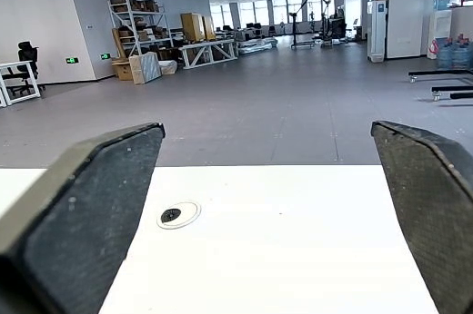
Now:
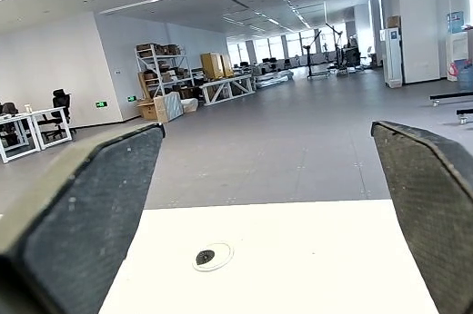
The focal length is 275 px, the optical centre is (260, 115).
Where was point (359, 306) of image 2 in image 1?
[324, 265]
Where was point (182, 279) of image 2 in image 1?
[145, 237]
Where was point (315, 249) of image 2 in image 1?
[284, 210]
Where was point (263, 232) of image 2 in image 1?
[233, 193]
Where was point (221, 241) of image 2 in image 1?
[189, 200]
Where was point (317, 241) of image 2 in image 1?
[287, 203]
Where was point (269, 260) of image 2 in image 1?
[237, 219]
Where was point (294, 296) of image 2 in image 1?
[259, 255]
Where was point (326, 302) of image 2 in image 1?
[291, 261]
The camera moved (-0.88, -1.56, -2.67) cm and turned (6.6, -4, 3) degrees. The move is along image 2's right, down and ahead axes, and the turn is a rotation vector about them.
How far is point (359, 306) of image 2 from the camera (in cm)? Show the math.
Same point in image 1: (324, 265)
Lens distortion: small
Without the rotation = (324, 265) rotated by (-6.6, 4, -3) degrees = (360, 308)
Parallax in y = 308 - 306 = 2 px, too small to triangulate
Depth ≈ 28.8 cm
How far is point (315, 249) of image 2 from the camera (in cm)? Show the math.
Same point in image 1: (284, 210)
Lens distortion: small
Without the rotation = (284, 210) rotated by (-6.6, 4, -3) degrees = (311, 246)
Parallax in x = 311 - 315 = -4 px, too small to triangulate
Depth ≈ 37.6 cm
